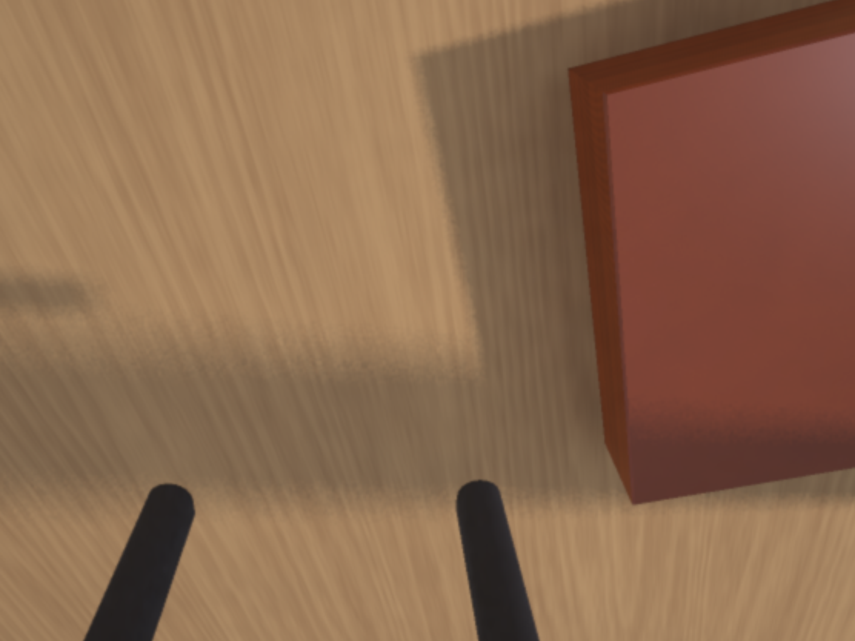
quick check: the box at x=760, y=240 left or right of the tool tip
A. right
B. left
A
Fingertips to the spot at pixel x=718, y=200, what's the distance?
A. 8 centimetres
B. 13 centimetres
B
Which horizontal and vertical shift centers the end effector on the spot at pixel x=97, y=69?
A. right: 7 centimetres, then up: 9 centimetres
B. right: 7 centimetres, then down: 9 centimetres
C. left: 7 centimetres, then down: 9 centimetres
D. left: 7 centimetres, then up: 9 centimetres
D
